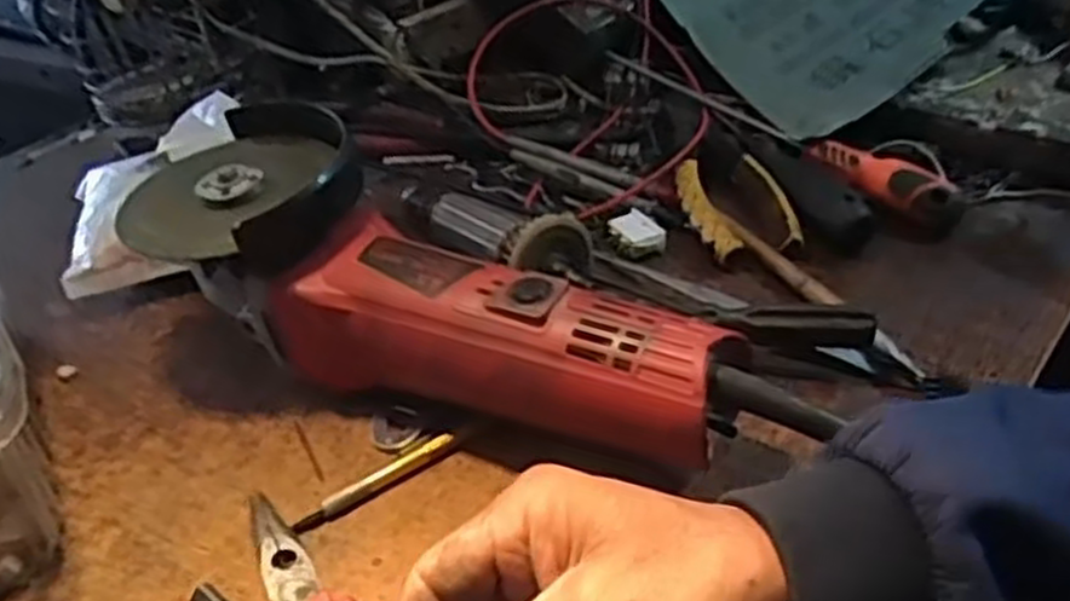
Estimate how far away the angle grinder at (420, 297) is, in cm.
41.6
